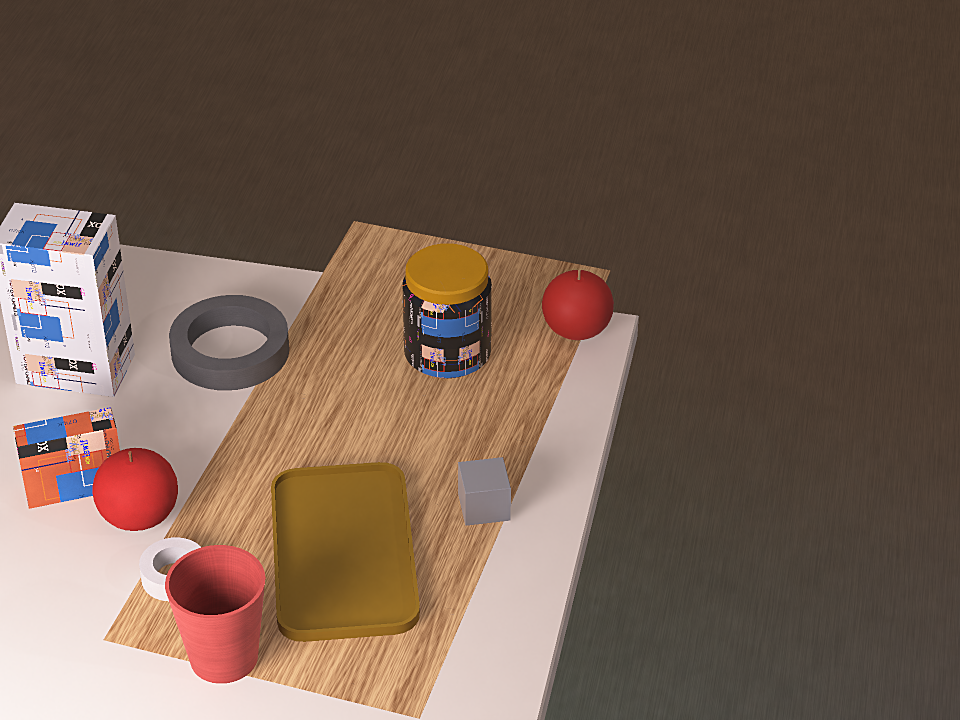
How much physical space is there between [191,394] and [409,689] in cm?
40.3

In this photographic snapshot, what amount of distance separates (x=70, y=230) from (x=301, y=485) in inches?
11.77

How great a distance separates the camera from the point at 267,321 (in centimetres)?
189.8

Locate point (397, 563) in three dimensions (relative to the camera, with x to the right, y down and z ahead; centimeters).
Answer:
(-6.8, 16.9, 169.3)

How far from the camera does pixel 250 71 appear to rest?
3.56 m

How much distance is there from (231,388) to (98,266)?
0.18 metres

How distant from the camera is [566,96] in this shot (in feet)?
11.48

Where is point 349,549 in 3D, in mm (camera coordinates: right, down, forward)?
(-109, 158, 1705)

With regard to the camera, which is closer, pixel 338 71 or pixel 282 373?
pixel 282 373

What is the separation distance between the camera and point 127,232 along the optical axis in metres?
3.20

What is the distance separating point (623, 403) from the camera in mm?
2902

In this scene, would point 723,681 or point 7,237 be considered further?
point 723,681

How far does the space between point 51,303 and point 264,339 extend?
0.706 feet

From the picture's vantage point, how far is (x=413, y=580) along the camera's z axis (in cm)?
166.8

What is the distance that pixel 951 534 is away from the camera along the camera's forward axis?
8.882 feet

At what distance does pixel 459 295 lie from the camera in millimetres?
1810
